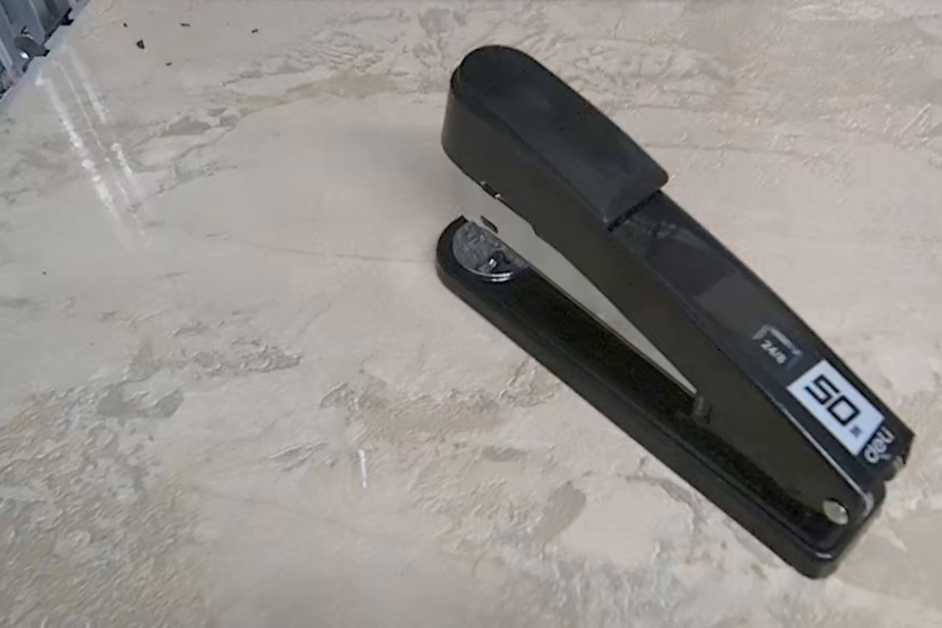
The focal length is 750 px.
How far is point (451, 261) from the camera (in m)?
0.24
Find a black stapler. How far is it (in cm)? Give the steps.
Location: (585, 264)
Endpoints: (443, 132), (882, 495)
Apparent span = sqrt((882 - 443)^2 + (495 - 132)^2) = 570 px
Physical span: about 13.8 cm
Depth = focal length * physical span / apparent span = 750 * 13.8 / 570 = 18.2 cm
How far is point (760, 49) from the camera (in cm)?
33.3
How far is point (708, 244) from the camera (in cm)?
18.2
